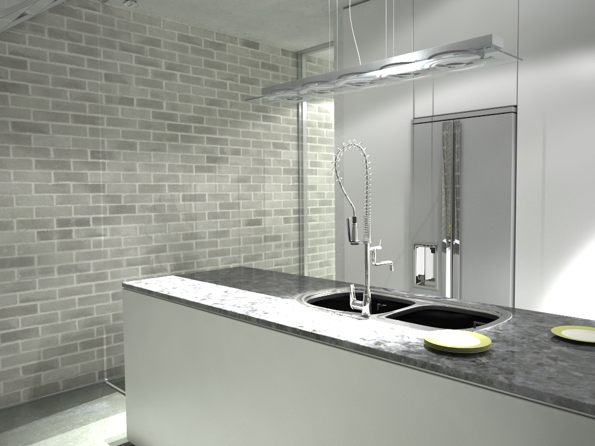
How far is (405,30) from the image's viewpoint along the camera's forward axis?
377 cm

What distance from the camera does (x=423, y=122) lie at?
370 centimetres

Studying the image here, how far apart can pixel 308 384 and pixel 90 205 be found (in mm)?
2747

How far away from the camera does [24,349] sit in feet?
12.2

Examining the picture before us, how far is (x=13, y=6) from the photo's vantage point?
2762mm

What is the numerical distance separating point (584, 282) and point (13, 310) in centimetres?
376

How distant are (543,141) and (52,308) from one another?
3.58 meters

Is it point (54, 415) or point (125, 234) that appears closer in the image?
point (54, 415)

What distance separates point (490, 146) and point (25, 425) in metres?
3.52

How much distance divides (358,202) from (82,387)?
2605 millimetres

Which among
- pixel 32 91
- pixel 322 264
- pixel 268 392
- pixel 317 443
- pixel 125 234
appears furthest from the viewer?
pixel 322 264

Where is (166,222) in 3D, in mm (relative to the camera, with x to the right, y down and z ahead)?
(-1139, -3, 4478)

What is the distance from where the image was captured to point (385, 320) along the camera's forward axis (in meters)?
2.07

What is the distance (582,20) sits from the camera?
9.62 ft

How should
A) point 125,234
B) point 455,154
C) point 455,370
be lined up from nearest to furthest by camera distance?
point 455,370 < point 455,154 < point 125,234

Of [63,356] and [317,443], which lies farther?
[63,356]

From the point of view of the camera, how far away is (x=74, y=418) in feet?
11.4

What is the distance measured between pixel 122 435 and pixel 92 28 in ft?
9.73

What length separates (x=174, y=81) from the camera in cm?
448

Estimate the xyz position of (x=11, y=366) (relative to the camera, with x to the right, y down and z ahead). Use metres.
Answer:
(-2.03, 1.02, 3.66)

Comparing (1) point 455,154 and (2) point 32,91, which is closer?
(1) point 455,154

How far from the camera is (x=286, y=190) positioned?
5457mm

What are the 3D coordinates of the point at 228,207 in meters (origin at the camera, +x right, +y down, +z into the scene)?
(-0.66, -0.15, 4.94)
